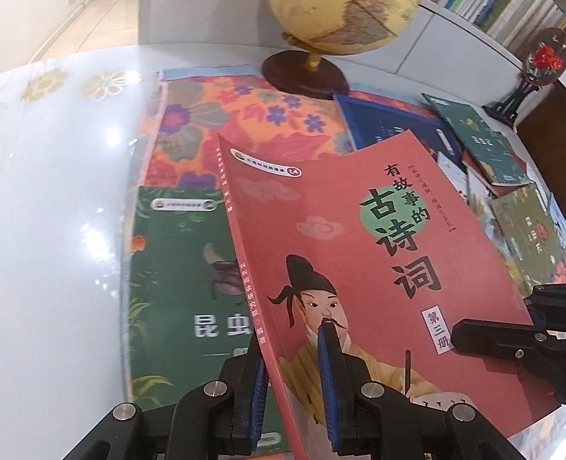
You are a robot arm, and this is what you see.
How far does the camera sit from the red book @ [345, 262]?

about 16.0 cm

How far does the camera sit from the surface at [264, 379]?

about 8.8 cm

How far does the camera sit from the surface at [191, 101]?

about 31.8 cm

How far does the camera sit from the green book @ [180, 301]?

about 21.0 cm

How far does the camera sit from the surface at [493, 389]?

about 11.9 cm

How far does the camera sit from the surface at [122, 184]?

about 26.0 cm

